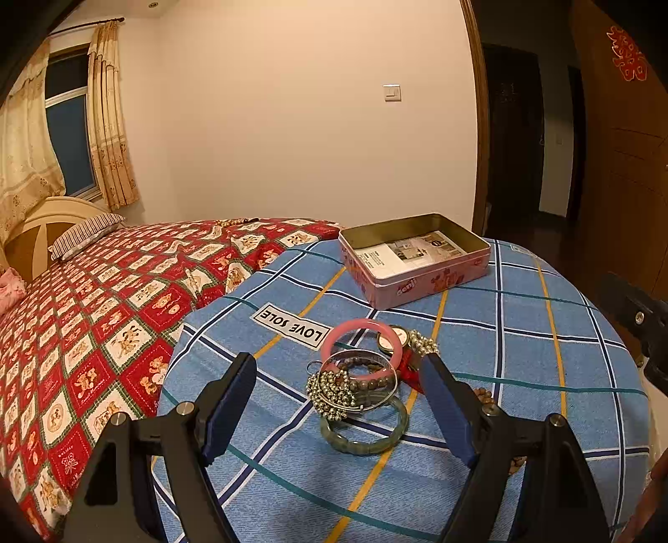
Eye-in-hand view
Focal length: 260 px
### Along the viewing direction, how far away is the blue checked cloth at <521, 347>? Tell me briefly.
Its depth is about 22.5 centimeters.

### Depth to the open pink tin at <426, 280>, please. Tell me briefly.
Depth: 31.0 centimeters.

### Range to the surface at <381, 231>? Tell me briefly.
Somewhere near 43.1 centimeters.

